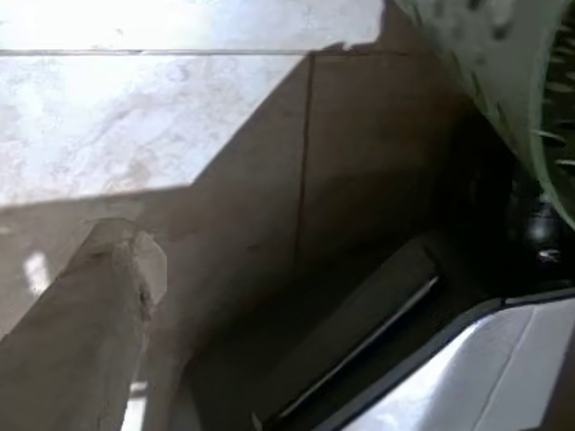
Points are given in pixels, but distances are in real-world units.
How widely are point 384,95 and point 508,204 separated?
0.806ft

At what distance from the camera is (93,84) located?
2.018ft

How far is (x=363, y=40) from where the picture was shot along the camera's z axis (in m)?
0.661

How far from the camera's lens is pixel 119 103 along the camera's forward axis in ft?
2.052

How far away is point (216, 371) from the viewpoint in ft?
2.067

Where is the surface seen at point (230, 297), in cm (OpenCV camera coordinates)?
(-4.6, 6.8, 72.5)

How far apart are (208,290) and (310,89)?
0.581 feet

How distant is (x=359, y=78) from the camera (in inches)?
26.62

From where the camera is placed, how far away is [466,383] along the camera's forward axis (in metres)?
0.432

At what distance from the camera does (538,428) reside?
1.506 feet

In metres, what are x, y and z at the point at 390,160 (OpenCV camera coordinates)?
(0.083, -0.042, 0.719)

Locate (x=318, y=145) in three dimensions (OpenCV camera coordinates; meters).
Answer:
(0.024, -0.051, 0.691)

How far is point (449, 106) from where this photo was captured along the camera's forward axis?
28.01 inches

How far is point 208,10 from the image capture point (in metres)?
0.617
